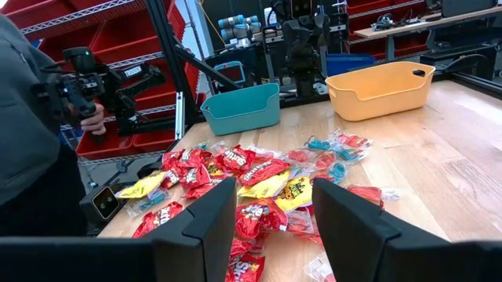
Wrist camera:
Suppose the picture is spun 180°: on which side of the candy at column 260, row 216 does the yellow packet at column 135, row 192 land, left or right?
Right
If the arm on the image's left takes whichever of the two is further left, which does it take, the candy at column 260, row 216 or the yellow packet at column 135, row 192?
The yellow packet
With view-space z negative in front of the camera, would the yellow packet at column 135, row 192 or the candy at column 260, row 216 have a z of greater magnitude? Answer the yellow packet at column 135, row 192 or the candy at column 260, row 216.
The yellow packet
